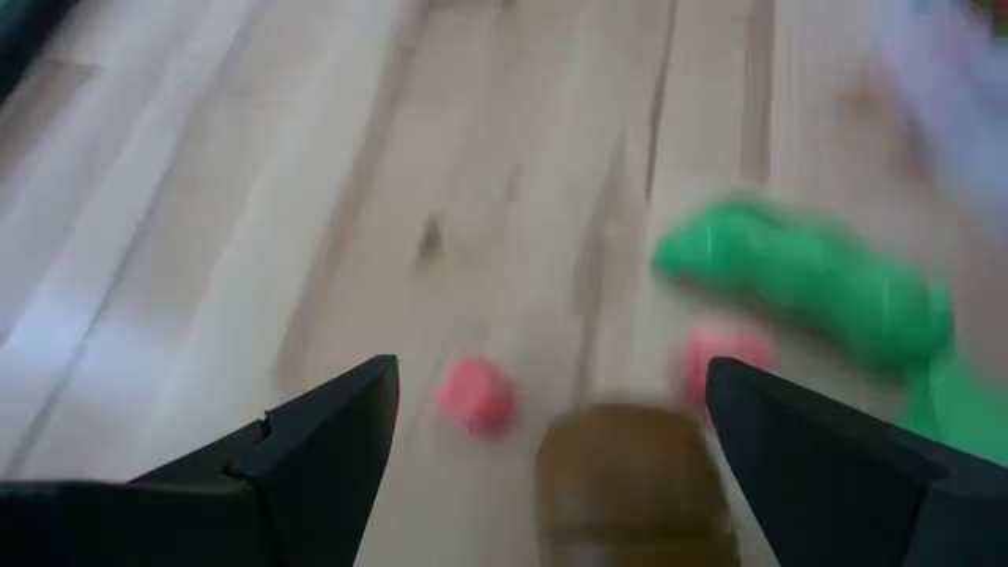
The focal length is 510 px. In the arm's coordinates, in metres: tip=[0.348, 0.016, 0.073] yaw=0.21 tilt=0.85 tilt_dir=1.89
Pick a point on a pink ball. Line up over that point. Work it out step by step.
Pink ball: at (478, 391)
Spot straight below the gripper: (564, 432)
Error right in the picture ≈ -0.031 m
Error up in the picture ≈ 0.019 m
Picture right, in the arm's axes = (cos(yaw), sin(yaw)) = (cos(0.21), sin(0.21)) = (0.978, 0.208)
Picture up, in the arm's axes = (-sin(yaw), cos(yaw)) = (-0.208, 0.978)
Move = error right · picture right + error up · picture up = -0.031 · (0.978, 0.208) + 0.019 · (-0.208, 0.978) = (-0.034, 0.012) m
New position = tip + move = (0.348, 0.016) + (-0.034, 0.012) = (0.314, 0.028) m
Distance to move = √((-0.034)² + 0.012²) = 0.036 m
Lined up to begin with (within 0.02 m)? 0.036 ≥ 0.02, so no
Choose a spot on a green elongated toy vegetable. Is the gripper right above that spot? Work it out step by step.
Green elongated toy vegetable: at (767, 252)
Spot straight below the gripper: (564, 432)
Error right in the picture ≈ 0.073 m
Error up in the picture ≈ 0.059 m
Picture right, in the arm's axes = (cos(yaw), sin(yaw)) = (cos(0.21), sin(0.21)) = (0.978, 0.208)
Picture up, in the arm's axes = (-sin(yaw), cos(yaw)) = (-0.208, 0.978)
Move = error right · picture right + error up · picture up = 0.073 · (0.978, 0.208) + 0.059 · (-0.208, 0.978) = (0.059, 0.073) m
New position = tip + move = (0.348, 0.016) + (0.059, 0.073) = (0.407, 0.089) m
Distance to move = √(0.059² + 0.073²) = 0.094 m
Lined up (within 0.02 m)? 0.094 ≥ 0.02, so no
